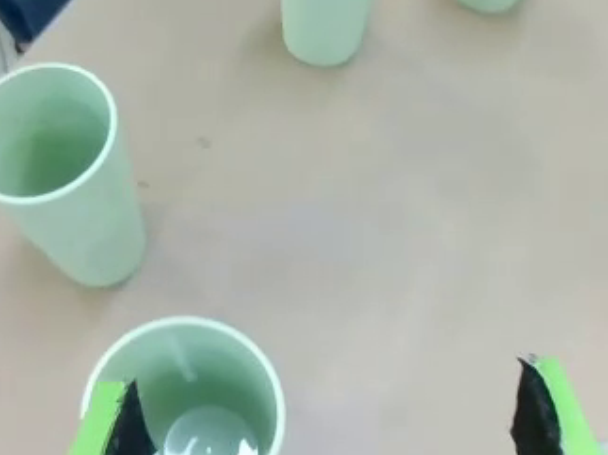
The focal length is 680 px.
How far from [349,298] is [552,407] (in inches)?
14.35

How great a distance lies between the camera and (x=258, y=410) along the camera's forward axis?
1.228ft

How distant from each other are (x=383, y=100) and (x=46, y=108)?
0.280 m

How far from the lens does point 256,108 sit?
54.2 cm

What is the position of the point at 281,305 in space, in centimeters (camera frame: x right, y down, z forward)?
(-1.5, 5.5, 47.4)

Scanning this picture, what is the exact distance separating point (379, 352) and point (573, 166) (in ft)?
0.745

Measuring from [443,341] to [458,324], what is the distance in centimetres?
1.7

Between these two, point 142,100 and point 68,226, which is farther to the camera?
point 142,100

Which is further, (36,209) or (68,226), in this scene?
(68,226)

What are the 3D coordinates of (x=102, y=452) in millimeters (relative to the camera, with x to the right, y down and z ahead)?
(-33, 38, 108)

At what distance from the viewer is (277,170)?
0.518 metres

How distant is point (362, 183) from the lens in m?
0.518

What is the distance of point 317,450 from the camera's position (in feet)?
1.424

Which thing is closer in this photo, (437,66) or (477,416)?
(477,416)

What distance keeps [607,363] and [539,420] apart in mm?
397

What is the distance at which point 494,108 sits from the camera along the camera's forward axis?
55.2 cm

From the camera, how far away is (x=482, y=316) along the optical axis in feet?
1.564

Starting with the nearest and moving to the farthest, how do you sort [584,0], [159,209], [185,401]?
[185,401] < [159,209] < [584,0]

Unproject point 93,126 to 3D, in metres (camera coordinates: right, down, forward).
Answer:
(-0.125, -0.059, 0.389)

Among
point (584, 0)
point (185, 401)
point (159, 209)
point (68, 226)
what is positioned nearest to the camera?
point (68, 226)

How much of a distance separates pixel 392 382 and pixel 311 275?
95 millimetres

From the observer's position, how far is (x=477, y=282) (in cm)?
48.8

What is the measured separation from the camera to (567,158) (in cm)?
53.6
